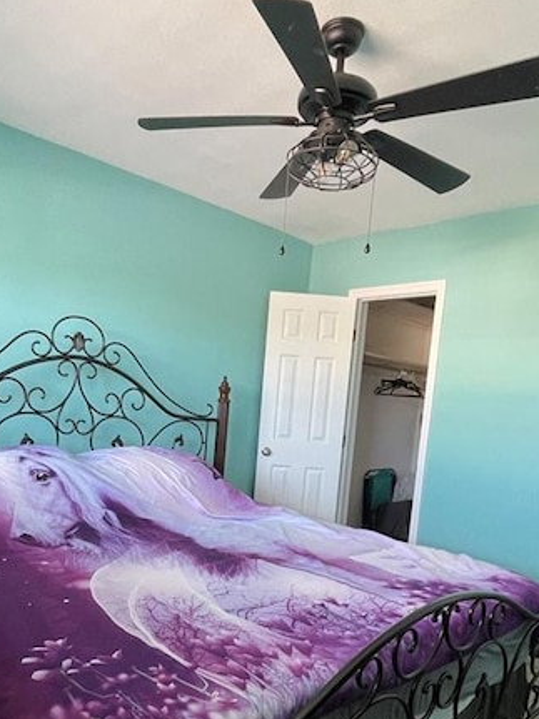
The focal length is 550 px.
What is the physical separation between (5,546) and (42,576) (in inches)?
11.6

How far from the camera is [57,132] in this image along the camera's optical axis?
3.12 metres

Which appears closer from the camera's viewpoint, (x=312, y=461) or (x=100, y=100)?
(x=100, y=100)

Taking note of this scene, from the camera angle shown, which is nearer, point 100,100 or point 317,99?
point 317,99

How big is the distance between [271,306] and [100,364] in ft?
4.69

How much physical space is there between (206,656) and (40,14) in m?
2.25

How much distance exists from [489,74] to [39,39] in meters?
1.67

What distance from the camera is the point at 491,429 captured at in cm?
363

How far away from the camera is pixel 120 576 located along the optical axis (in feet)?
5.69

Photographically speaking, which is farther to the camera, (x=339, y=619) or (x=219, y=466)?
(x=219, y=466)

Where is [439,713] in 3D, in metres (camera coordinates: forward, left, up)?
(1.53, -0.53, -1.10)

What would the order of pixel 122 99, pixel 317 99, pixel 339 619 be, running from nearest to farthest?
pixel 339 619
pixel 317 99
pixel 122 99

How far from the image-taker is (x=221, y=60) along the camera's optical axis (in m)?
2.45

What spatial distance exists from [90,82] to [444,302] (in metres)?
2.48

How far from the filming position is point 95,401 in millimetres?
3281

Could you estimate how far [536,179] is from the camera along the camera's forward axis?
334cm

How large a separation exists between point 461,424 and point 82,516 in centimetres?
261

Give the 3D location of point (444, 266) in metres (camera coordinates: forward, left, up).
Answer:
(4.01, -1.16, 0.54)

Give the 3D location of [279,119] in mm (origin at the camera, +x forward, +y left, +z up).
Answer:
(2031, -24, 732)

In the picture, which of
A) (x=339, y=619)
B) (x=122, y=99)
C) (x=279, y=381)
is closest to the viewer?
(x=339, y=619)

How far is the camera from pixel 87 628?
4.29 ft

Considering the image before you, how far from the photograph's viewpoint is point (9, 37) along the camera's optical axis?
7.83ft

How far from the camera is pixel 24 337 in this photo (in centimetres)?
301
